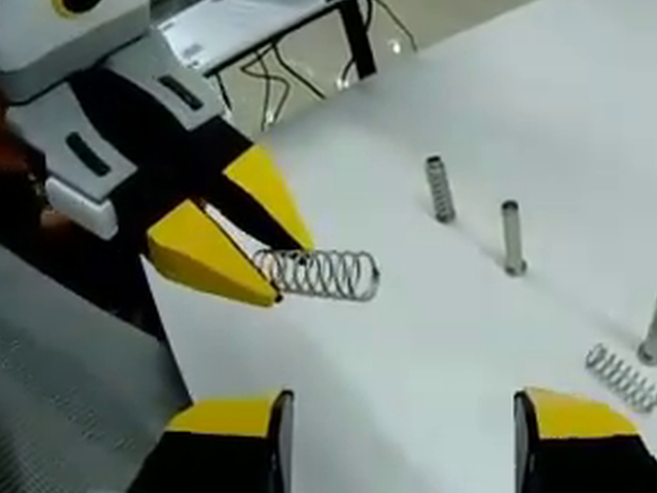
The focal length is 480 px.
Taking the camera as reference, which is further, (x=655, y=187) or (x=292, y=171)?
(x=292, y=171)

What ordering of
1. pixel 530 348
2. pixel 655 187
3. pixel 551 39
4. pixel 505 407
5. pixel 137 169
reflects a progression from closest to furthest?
pixel 137 169
pixel 505 407
pixel 530 348
pixel 655 187
pixel 551 39

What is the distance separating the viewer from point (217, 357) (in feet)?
1.146

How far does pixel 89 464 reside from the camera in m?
0.238

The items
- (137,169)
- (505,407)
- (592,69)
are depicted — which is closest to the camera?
(137,169)

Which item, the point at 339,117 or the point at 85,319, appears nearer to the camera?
the point at 85,319

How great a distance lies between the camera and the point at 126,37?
0.608 feet

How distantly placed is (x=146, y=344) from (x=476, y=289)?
0.845 feet

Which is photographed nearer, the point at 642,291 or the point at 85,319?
the point at 642,291

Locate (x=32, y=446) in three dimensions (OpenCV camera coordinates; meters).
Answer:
(-0.165, 0.114, 0.213)

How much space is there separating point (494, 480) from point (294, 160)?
1.307 feet

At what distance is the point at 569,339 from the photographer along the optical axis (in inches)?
10.45

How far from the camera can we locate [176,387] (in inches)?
13.92

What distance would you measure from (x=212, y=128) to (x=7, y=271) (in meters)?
0.208

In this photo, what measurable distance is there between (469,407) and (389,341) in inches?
2.90

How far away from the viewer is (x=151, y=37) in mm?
198

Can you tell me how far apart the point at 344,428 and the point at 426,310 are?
9.9 cm

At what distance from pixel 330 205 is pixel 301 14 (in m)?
0.223

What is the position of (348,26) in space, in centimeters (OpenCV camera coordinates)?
(2.7, -36.0, 73.1)

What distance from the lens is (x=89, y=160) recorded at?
0.165 meters

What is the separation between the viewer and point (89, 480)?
0.229 m

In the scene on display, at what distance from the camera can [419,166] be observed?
1.474ft

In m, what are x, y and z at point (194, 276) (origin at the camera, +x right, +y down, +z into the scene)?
(-0.047, 0.011, 0.164)
